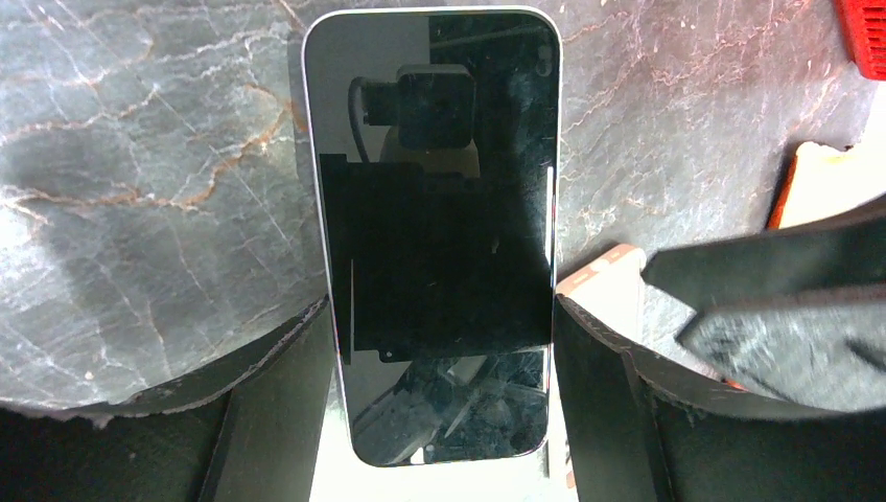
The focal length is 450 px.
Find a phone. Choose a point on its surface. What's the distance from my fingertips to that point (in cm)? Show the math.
Where the fingertips would meet: at (444, 308), depth ~ 14.9 cm
Phone: at (432, 81), depth ~ 12.4 cm
Ahead = object depth - fingertip depth = 12.4 - 14.9 = -2.5 cm
Right of the fingertips ~ -0.3 cm
Down from the fingertips ~ -6.6 cm
Total distance = sqrt(ahead**2 + right**2 + down**2) = sqrt((-2.5)**2 + (-0.3)**2 + (-6.6)**2) = 7.1 cm
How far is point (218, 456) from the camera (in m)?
0.070
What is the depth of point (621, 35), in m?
0.204
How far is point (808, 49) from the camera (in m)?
0.340
